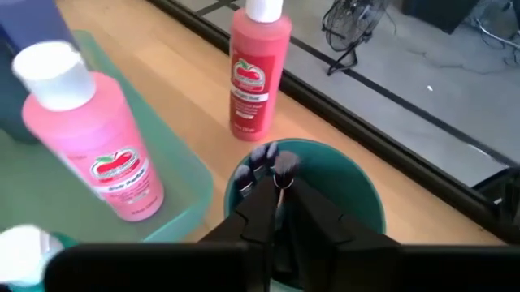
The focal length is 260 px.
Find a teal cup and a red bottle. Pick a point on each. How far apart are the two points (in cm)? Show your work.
Teal cup: at (341, 182), depth ~ 16.5 cm
Red bottle: at (259, 69), depth ~ 22.3 cm
Difference in the image plane ~ 10.1 cm
Depth difference = 22.3 - 16.5 = 5.8 cm
Distance = sqrt(difference in the image plane**2 + depth difference**2) = sqrt(10.1**2 + 5.8**2) = 11.6 cm
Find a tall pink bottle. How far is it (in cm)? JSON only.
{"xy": [89, 154], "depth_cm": 14.7}
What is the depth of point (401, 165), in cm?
30.3
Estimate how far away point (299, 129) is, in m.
0.33
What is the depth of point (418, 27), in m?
2.16
